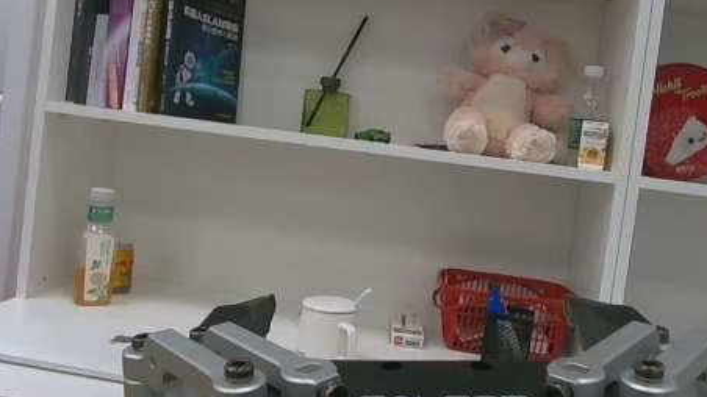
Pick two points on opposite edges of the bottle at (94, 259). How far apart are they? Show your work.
Actual size ≈ 20.1 cm
Edge pixels: (91, 304), (99, 187)
Size in the image = √((99 - 91)² + (304 - 187)²) = 117 px
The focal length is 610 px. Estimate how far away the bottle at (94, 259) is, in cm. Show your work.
Depth = focal length · actual size / size in the image = 610 · 20.1 / 117 = 104.8 cm
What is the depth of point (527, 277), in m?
1.214
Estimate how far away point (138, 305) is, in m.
1.083
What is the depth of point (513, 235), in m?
1.214
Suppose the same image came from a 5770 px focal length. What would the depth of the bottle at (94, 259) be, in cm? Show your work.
Depth = focal length · actual size / size in the image = 5770 · 20.1 / 117 = 991.3 cm
